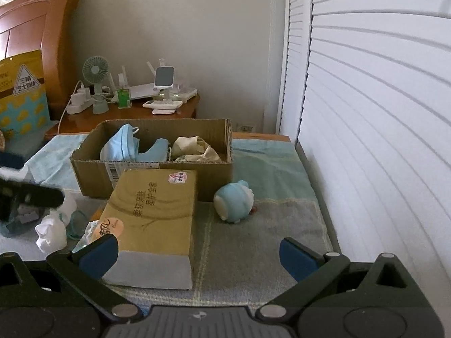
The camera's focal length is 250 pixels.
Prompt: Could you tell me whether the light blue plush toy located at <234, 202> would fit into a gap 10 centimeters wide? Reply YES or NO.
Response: YES

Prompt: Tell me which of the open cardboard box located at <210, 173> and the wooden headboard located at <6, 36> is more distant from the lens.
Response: the wooden headboard

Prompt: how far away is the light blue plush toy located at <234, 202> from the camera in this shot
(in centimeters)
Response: 29.0 centimeters

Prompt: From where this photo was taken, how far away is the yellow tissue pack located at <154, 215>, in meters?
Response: 0.239 meters

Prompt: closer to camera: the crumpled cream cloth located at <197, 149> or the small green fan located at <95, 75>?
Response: the crumpled cream cloth

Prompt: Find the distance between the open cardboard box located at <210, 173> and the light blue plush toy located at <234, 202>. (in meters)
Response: 0.049 meters

